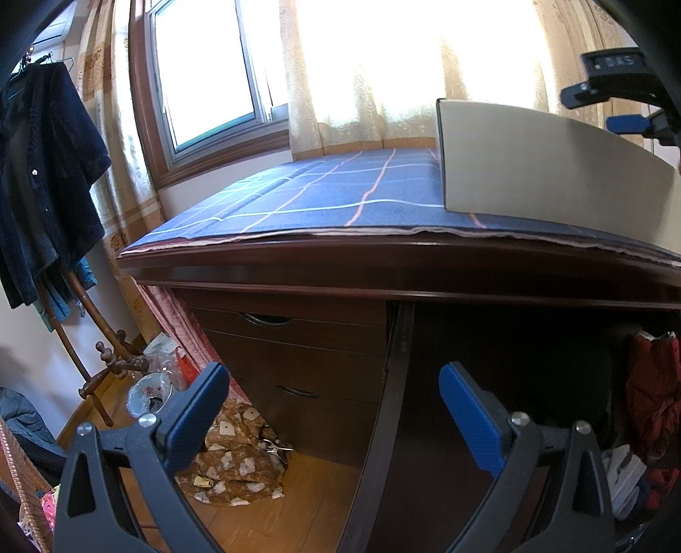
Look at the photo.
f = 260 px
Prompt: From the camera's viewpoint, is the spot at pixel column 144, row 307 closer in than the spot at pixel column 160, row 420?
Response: No

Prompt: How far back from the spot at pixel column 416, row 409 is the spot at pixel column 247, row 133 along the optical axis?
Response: Approximately 23.9 inches

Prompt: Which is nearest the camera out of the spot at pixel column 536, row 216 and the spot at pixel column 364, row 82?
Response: The spot at pixel column 536, row 216

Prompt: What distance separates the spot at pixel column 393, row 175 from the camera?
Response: Approximately 11.8 inches

